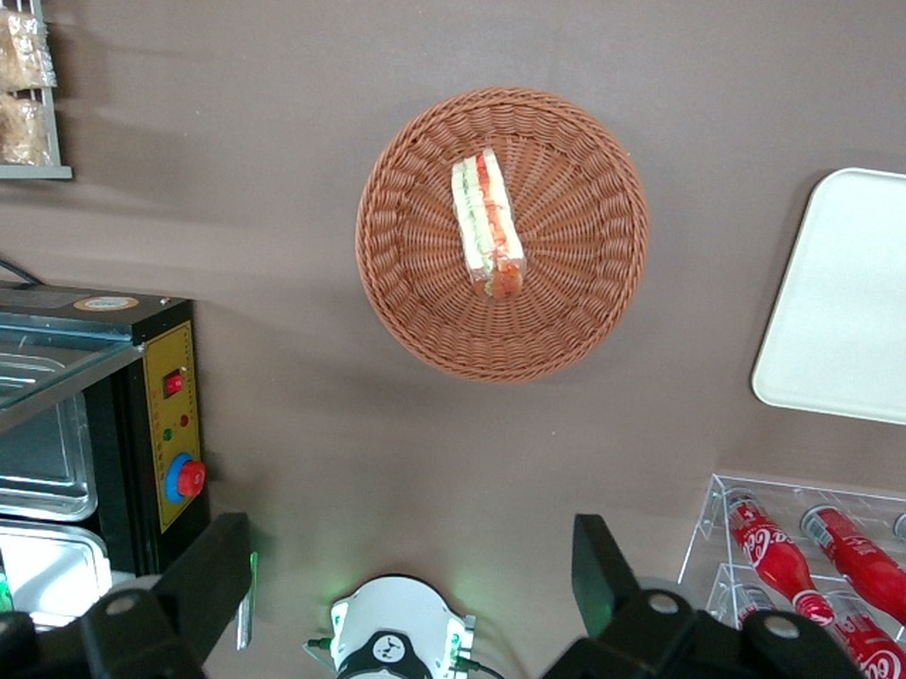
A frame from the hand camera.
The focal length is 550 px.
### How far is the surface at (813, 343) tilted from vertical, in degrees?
90 deg.

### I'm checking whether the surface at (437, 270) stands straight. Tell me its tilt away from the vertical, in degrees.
88 deg.

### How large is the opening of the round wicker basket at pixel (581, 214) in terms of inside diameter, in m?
0.27 m.

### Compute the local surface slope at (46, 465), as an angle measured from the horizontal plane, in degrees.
2 deg.

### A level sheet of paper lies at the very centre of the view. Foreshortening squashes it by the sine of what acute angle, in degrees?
72 deg.

